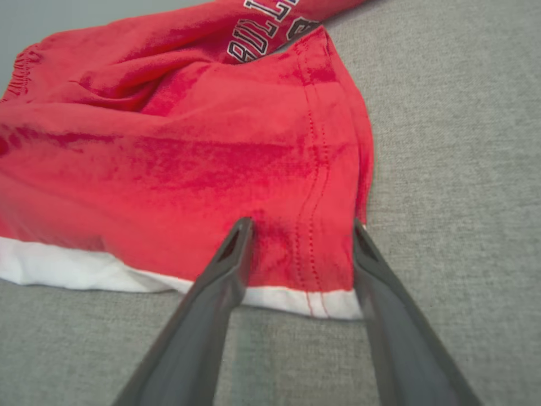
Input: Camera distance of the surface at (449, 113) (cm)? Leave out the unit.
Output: 11.5
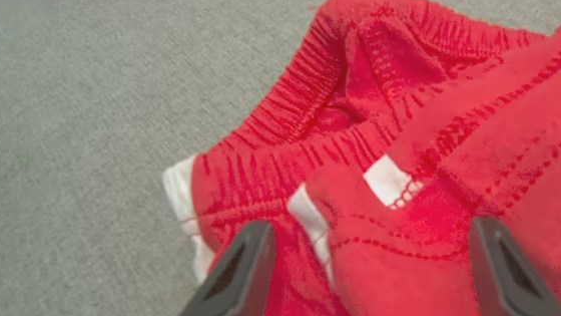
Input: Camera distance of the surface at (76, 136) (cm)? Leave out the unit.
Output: 20.6
